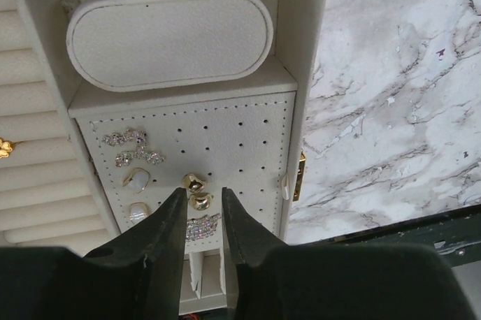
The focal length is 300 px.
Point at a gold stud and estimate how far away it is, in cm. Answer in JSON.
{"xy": [194, 184], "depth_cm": 15.7}
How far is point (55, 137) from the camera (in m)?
0.141
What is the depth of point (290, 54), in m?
0.135
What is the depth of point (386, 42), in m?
0.213
